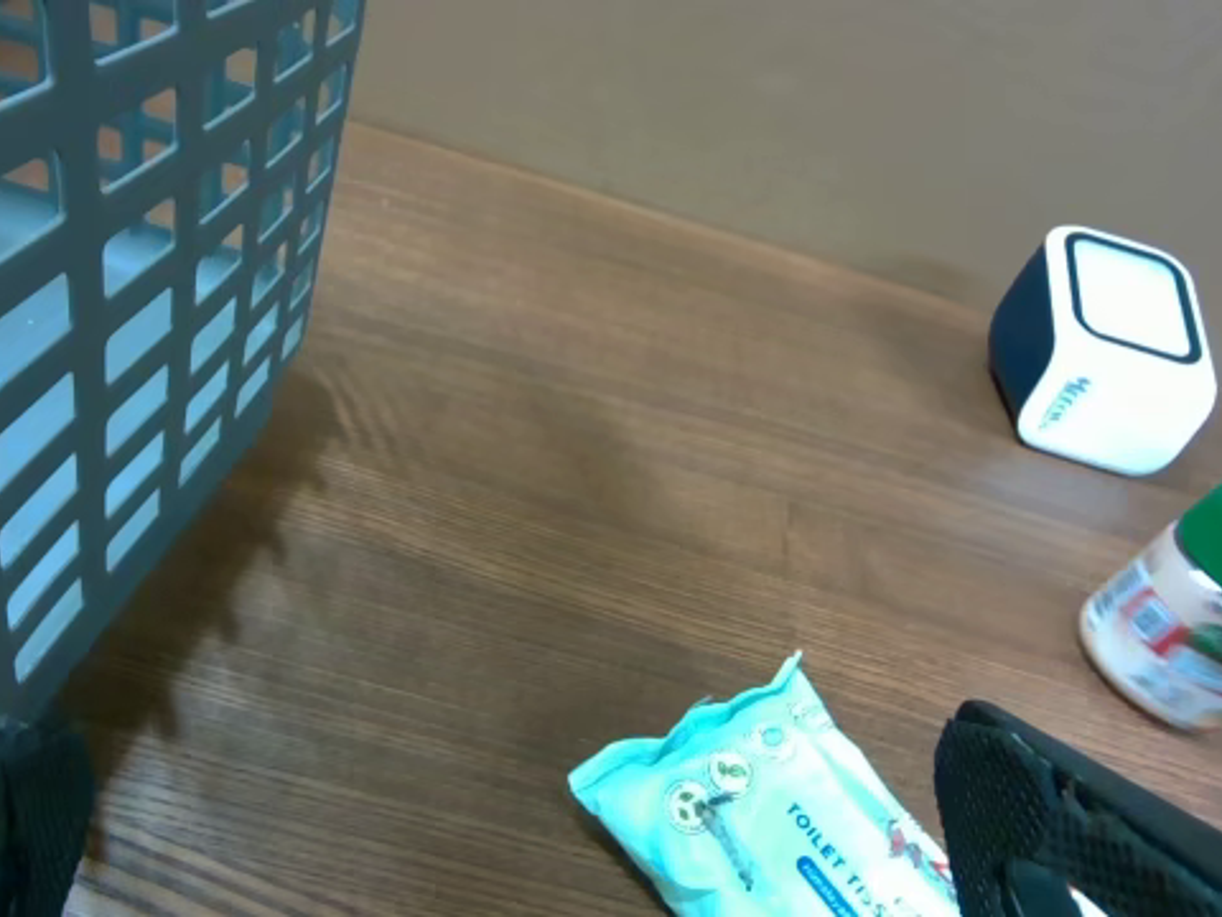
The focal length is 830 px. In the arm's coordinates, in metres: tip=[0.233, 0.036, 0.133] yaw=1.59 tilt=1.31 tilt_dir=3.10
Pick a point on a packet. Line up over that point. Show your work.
Packet: pixel (747, 806)
Spot straight below the gripper: below the picture
Error right in the picture ≈ 0.089 m
Error up in the picture ≈ 0.057 m
Picture right, in the arm's axes = (cos(yaw), sin(yaw)) = (cos(1.59), sin(1.59)) = (-0.019, 1.000)
Picture up, in the arm's axes = (-sin(yaw), cos(yaw)) = (-1.000, -0.019)
Move = error right × picture right + error up × picture up = 0.089 × (-0.019, 1.000) + 0.057 × (-1.000, -0.019) = (-0.059, 0.088) m
New position = tip + move = (0.233, 0.036) + (-0.059, 0.088) = (0.174, 0.124) m
Distance to move = √((-0.059)² + 0.088²) = 0.106 m
Lined up before the move (within 0.02 m)? 0.106 ≥ 0.02, so no
